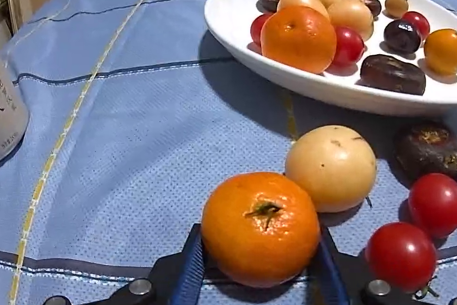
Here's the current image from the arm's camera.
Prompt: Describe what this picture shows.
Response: An orange citrus fruit sits between the dark gripper fingers on a patterned tablecloth, with small red fruits, a pale round item and a dark wrinkled item nearby, and a white plate of similar items behind.

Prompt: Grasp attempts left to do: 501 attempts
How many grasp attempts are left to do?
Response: 501 attempts

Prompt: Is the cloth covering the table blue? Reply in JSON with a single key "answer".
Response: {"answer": "yes"}

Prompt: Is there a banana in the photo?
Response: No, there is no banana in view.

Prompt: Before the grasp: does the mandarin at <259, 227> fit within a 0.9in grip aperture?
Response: No.

